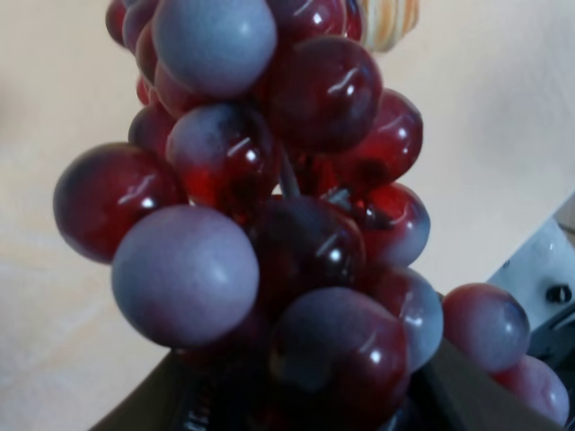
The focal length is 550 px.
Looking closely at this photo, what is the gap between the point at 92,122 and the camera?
30.3 cm

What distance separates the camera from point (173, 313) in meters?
0.075

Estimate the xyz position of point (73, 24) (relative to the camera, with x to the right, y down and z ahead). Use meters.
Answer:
(-0.116, -0.103, 0.297)

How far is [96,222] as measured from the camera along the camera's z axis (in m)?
0.086

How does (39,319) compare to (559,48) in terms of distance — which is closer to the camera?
(39,319)

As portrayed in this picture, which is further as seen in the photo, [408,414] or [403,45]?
[403,45]

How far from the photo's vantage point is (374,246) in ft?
0.389

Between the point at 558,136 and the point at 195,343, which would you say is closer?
the point at 195,343

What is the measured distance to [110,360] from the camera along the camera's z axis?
314mm

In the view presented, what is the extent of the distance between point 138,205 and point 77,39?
0.248 metres

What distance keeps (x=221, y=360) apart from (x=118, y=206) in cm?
3.0

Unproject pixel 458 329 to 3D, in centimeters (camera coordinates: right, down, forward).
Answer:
(3.6, 2.4, 11.7)

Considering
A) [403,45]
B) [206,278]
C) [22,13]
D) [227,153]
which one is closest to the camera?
[206,278]

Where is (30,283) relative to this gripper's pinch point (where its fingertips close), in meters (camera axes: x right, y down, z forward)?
(-0.143, 0.008, 0.178)

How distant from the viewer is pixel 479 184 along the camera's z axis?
1.287 ft

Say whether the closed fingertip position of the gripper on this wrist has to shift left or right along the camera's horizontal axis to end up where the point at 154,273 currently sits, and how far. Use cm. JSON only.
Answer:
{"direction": "left", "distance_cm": 2.2}

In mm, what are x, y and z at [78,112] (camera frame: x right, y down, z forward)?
(-115, -57, 300)

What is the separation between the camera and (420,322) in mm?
91

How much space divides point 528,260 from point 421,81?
1.015ft

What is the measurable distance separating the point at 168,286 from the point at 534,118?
0.391 meters

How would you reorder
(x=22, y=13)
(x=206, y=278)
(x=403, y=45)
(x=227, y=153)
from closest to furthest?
1. (x=206, y=278)
2. (x=227, y=153)
3. (x=22, y=13)
4. (x=403, y=45)

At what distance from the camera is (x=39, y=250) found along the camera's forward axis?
0.298m

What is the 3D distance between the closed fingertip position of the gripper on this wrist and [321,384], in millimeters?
43

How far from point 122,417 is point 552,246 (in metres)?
0.606

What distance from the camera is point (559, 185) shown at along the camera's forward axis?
41.7cm

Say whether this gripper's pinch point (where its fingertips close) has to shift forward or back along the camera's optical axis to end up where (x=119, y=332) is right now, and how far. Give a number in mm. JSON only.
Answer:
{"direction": "forward", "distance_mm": 195}

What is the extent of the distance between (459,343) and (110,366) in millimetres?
248
